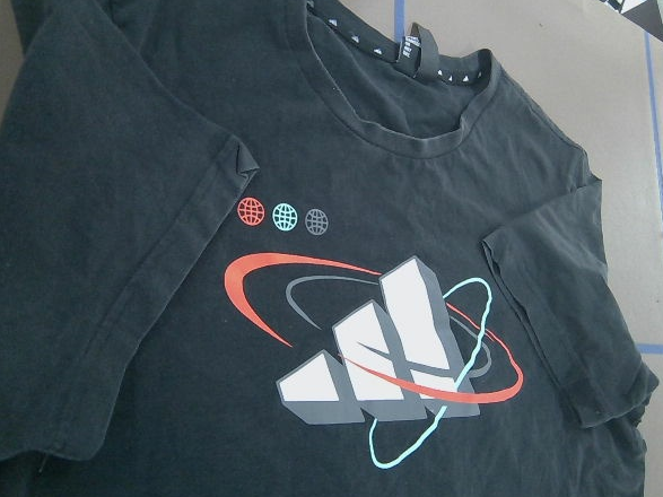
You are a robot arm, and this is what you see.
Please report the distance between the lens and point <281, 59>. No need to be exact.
35 cm

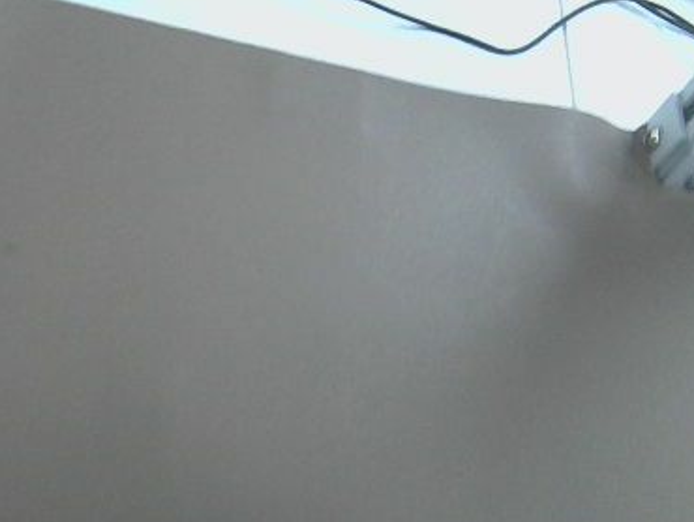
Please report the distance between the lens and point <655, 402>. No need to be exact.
33 cm

